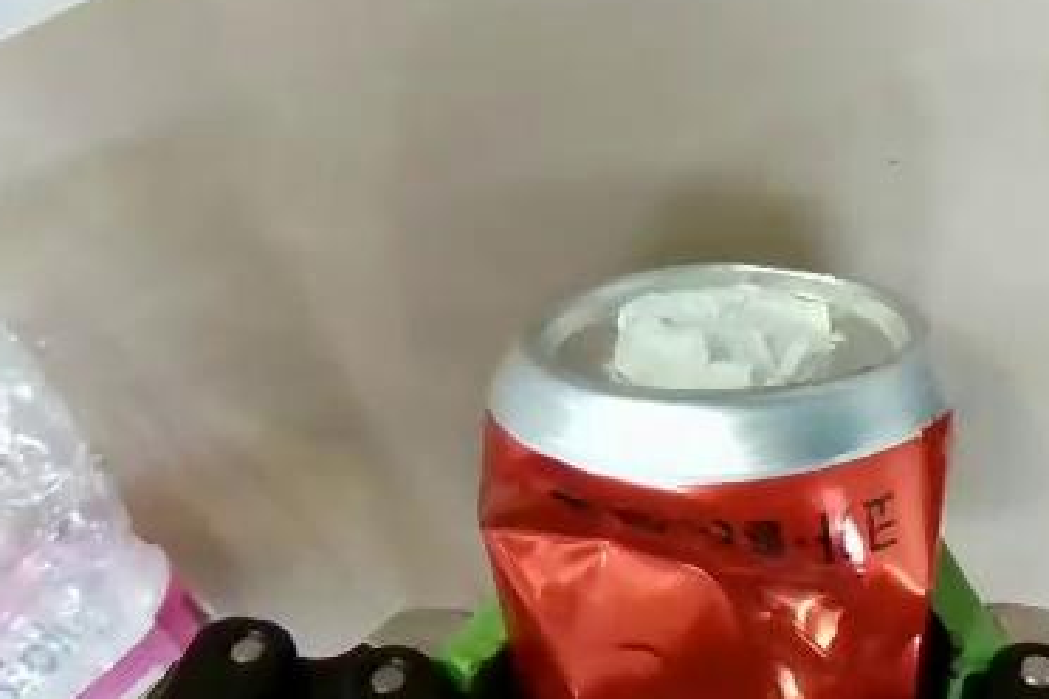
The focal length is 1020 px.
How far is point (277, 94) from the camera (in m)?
0.119
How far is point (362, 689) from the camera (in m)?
0.101
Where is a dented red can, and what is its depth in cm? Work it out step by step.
Position in the image: (712, 556)
Edge pixels: (496, 568), (933, 577)
Size in pixels = sqrt((933 - 496)**2 + (577 - 568)**2) = 437 px
Physical size ~ 4.7 cm
Distance = focal length * physical size / size in pixels = 1020 * 4.7 / 437 = 11.0 cm
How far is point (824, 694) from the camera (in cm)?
10.7
